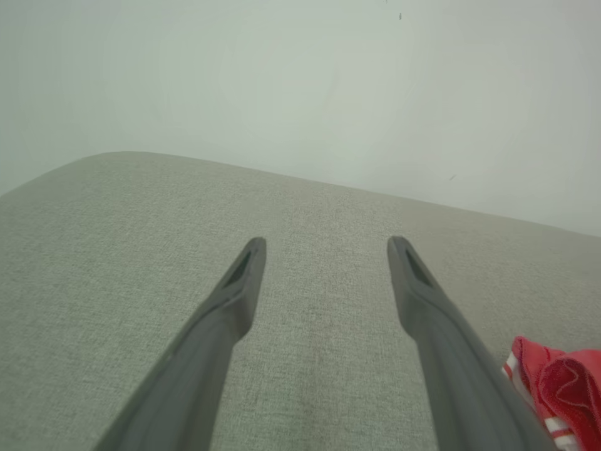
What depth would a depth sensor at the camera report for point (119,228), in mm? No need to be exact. 276 millimeters
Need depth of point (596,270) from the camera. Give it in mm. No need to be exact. 321 millimeters
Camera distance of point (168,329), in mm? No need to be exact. 194 millimeters
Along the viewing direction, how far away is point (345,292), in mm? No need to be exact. 235 millimeters
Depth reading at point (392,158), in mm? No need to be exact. 569 millimeters
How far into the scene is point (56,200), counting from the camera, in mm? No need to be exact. 313 millimeters
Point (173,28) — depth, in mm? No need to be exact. 500 millimeters
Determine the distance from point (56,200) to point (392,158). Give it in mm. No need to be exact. 505 millimeters
